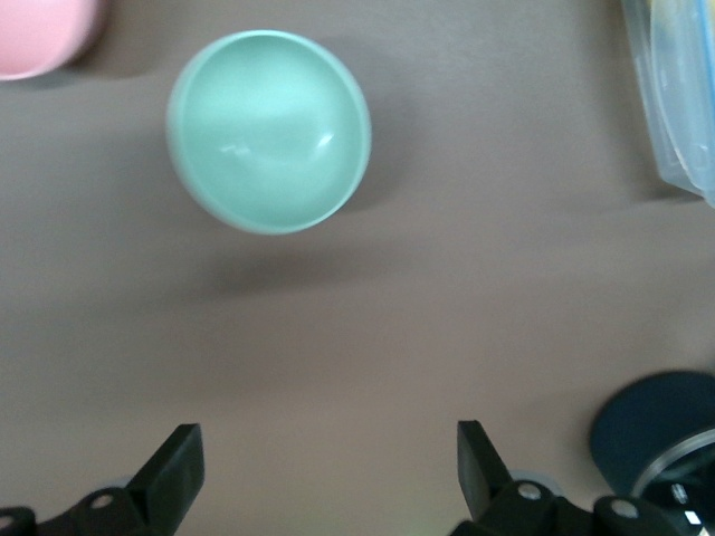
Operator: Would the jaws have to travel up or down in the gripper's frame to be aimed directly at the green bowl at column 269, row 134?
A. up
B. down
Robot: A. up
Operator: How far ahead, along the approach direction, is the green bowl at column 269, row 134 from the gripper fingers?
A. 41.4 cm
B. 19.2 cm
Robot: B. 19.2 cm
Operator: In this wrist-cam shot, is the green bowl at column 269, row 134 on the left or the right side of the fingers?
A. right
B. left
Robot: B. left
